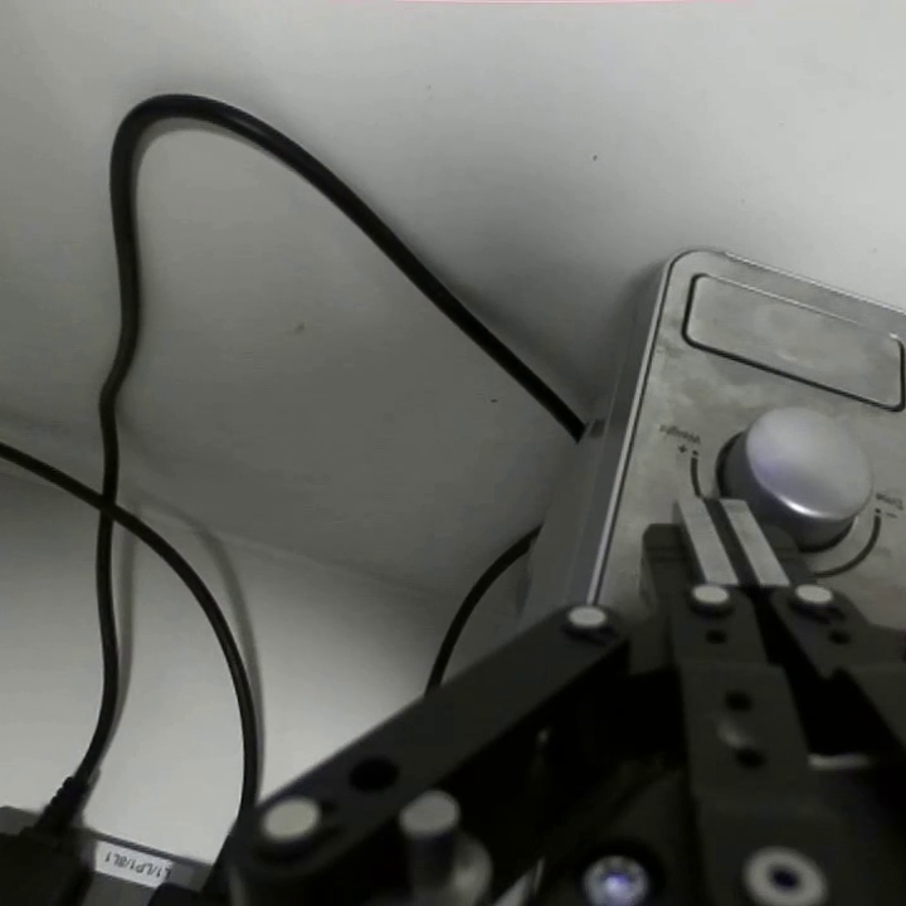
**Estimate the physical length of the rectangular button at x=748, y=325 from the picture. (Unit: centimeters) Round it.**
6

